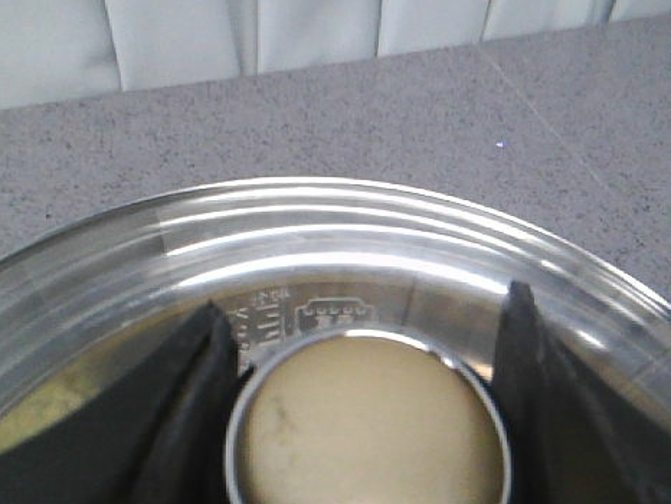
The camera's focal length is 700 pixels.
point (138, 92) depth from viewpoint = 490 millimetres
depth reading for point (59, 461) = 76 millimetres
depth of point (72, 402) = 190 millimetres
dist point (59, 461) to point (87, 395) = 123 millimetres
